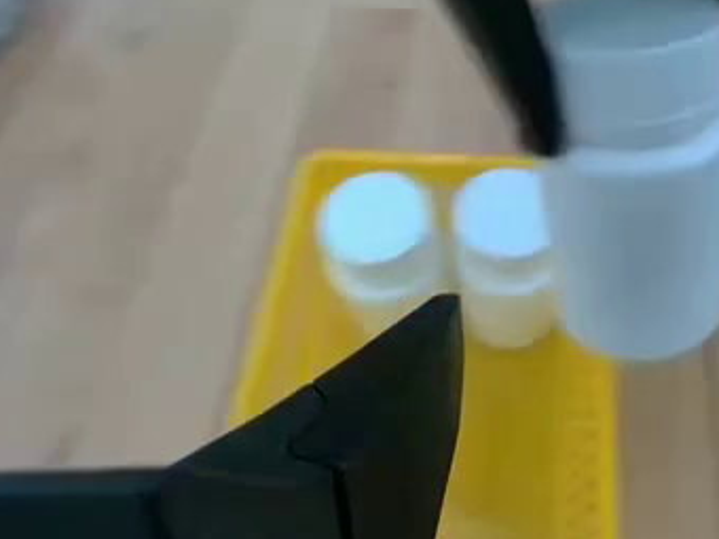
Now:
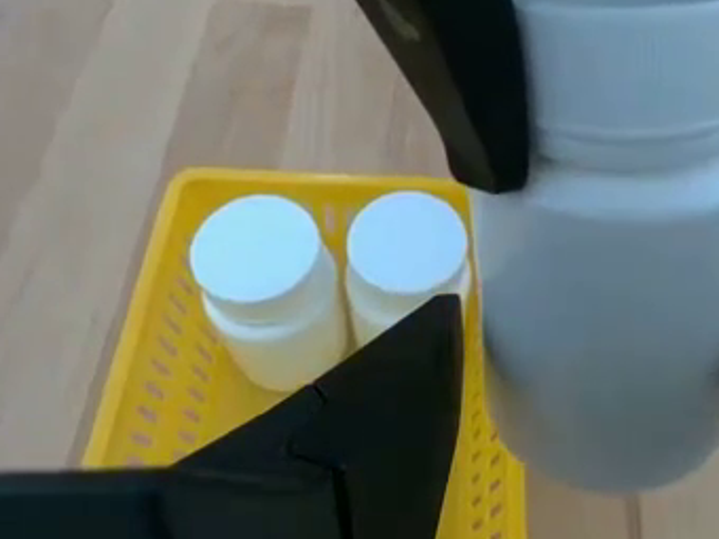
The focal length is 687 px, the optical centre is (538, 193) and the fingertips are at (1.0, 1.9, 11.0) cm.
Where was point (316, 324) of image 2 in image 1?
[424, 286]
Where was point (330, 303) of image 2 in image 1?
[438, 267]
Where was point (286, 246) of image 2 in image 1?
[399, 216]
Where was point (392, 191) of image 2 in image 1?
[489, 168]
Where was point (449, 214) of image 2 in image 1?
[537, 187]
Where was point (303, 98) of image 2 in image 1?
[413, 88]
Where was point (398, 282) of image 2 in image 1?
[497, 246]
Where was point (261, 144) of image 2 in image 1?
[378, 128]
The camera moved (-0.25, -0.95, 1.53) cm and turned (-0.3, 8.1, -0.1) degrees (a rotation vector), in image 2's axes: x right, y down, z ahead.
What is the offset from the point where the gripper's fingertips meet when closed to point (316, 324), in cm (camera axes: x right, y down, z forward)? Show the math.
In image 1: (424, 286)
Lens distortion: small
Without the rotation = (424, 286) rotated by (0.3, -8.1, 0.1) degrees = (321, 285)
Parallax in y = 285 - 324 = -39 px
Pixels from centre = 285 - 193 = 92 px
Depth = (focal length × move down - pixels from centre × move ahead) / parallax = (687 × (-0.95) - 92 × 1.53) / (-39) = (-652.65 - 140.76) / (-39) = -793.41 / (-39) = 20.3 cm
Right of the camera = (x - centre x) × depth / focal length = (316 - 538) × 20.3 / 687 = -6.6 cm
Down from the camera = (y - centre y) × depth / focal length = (324 - 193) × 20.3 / 687 = 3.9 cm
Offset = (right, down, depth) - fingertips = (-6.6, 3.9, 20.3) - (1.0, 1.9, 11.0) = (-7.6, 2.0, 9.3) cm
Between the fingers? no
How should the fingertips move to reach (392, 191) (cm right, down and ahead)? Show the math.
In image 1: (489, 168)
Lens distortion: small
Without the rotation = (489, 168) rotated by (0.3, -8.1, 0.1) degrees = (390, 164)
Parallax in y = 164 - 191 = -27 px
Pixels from centre = 164 - 193 = -29 px
Depth = (focal length × move down - pixels from centre × move ahead) / parallax = (687 × (-0.95) - (-29) × 1.53) / (-27) = (-652.65 - (-44.37)) / (-27) = -608.28 / (-27) = 22.5 cm
Right of the camera = (x - centre x) × depth / focal length = (392 - 538) × 22.5 / 687 = -4.8 cm
Down from the camera = (y - centre y) × depth / focal length = (191 - 193) × 22.5 / 687 = -0.1 cm
Offset = (right, down, depth) - fingertips = (-4.8, -0.1, 22.5) - (1.0, 1.9, 11.0) = (-5.8, -2.0, 11.5) cm
Between the fingers? no
